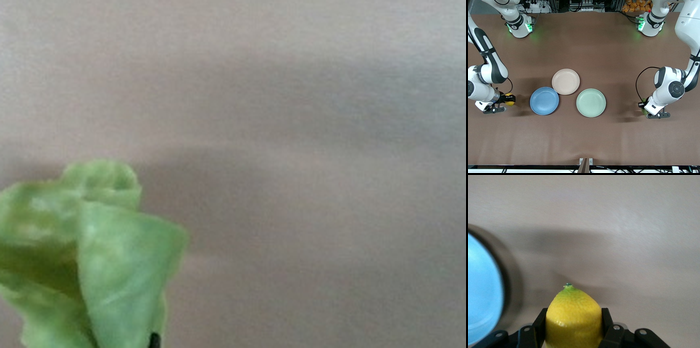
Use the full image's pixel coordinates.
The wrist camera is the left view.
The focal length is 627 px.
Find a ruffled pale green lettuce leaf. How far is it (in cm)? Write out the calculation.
Location: (46, 260)
Opposite edges: (8, 300), (111, 162)
Span in pixels = √((111 − 8)² + (300 − 162)²) = 172 px
True span ≈ 4.0 cm
Distance from the camera = focal length × true span ÷ span in pixels = 627 × 4.0 ÷ 172 = 14.6 cm
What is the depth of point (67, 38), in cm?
21.6
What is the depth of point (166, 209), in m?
0.226
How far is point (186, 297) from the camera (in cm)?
23.0
